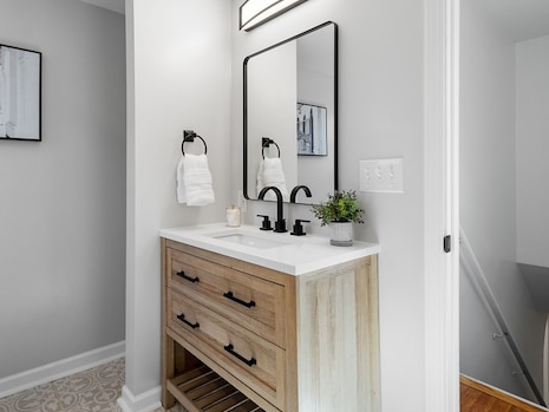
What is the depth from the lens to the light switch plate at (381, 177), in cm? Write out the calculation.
Edge pixels: (359, 174), (403, 174)
Physical size parallel to the image plane ≈ 17.8 cm
Apparent size = 403 - 359 = 44 px
Focal length ≈ 350 px
Distance from the camera = focal length * physical size / apparent size = 350 * 17.8 / 44 = 141.6 cm
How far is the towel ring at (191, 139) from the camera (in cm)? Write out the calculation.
Edge pixels: (180, 144), (207, 144)
Physical size parallel to the image plane ≈ 15.1 cm
Apparent size = 207 - 180 = 27 px
Distance from the camera = focal length * physical size / apparent size = 350 * 15.1 / 27 = 195.7 cm
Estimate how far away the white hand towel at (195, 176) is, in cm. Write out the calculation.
Edge pixels: (195, 154), (195, 206)
Physical size parallel to the image plane ≈ 28.6 cm
Apparent size = 206 - 154 = 52 px
Distance from the camera = focal length * physical size / apparent size = 350 * 28.6 / 52 = 192.5 cm
